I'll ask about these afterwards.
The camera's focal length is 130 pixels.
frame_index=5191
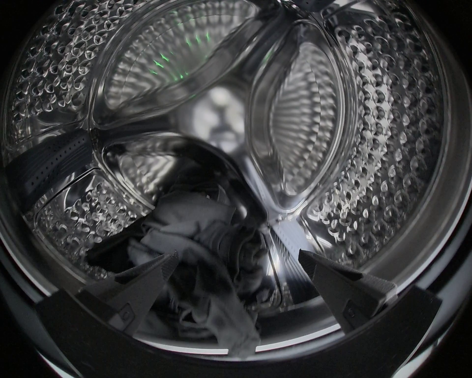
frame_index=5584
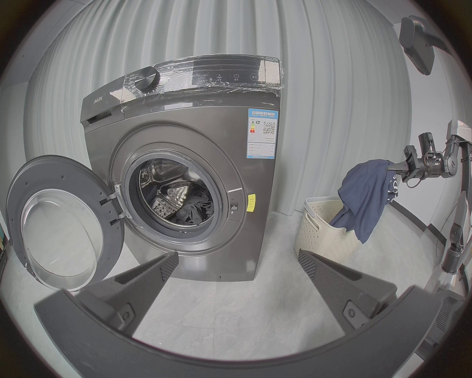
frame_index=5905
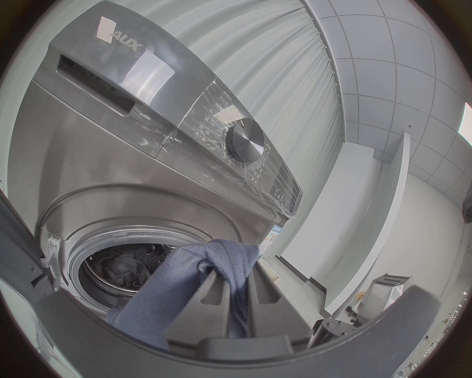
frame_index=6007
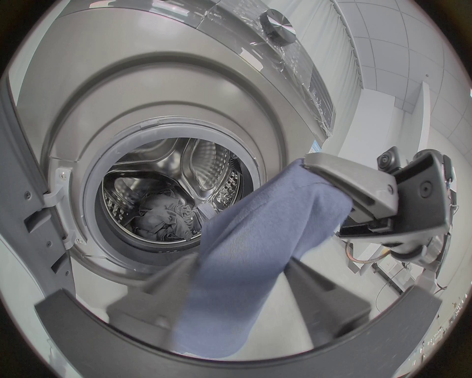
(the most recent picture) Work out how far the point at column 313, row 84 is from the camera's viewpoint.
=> 17.9cm
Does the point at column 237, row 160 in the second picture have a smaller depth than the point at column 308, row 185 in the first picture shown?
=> no
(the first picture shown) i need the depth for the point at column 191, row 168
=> 22.1cm
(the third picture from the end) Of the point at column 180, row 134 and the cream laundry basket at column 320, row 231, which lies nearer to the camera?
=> the point at column 180, row 134
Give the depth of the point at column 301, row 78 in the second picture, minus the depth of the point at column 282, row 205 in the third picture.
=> 32.0cm
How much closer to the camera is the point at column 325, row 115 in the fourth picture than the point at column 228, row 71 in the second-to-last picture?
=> 34.6cm
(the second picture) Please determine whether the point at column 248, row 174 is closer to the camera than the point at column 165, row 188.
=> yes
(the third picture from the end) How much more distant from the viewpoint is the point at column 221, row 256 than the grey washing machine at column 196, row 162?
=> 14.9cm
